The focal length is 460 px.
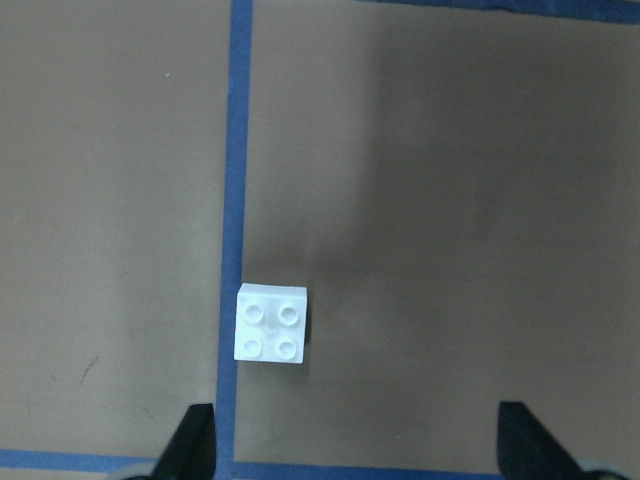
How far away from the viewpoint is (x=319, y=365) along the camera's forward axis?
0.234 m

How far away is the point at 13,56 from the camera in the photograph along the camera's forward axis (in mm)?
211

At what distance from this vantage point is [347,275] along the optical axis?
0.747 feet

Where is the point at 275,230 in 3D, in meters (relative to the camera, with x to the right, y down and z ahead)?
(-0.023, -0.006, 0.224)

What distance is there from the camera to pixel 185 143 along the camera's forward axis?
21.8 cm

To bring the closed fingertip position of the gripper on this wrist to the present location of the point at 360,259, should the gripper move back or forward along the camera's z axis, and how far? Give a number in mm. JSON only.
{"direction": "forward", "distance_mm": 66}

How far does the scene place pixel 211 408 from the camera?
0.141 metres

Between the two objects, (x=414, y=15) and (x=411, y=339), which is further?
(x=411, y=339)

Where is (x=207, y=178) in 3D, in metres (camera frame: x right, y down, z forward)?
(-0.055, -0.030, 0.220)

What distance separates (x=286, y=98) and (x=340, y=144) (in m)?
0.033

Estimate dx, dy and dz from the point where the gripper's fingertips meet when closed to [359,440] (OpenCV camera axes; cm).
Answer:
(0.7, 4.5, 8.0)

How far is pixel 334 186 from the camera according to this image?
0.221 m

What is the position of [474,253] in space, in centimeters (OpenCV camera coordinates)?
(7.4, 0.6, 22.6)

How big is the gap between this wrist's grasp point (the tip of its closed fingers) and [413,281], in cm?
8.4

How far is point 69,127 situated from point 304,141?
110mm

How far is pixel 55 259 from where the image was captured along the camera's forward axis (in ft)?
0.738

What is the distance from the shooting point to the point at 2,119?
0.704 ft

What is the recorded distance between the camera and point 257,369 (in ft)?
0.770

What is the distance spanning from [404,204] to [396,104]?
4.7 cm

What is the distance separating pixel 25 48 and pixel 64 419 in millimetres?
181

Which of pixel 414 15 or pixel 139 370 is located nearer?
pixel 414 15

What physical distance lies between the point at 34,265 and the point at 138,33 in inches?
4.77

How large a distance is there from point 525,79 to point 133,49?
18.1cm

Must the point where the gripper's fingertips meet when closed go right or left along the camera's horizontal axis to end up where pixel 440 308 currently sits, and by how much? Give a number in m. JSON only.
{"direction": "right", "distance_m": 0.046}
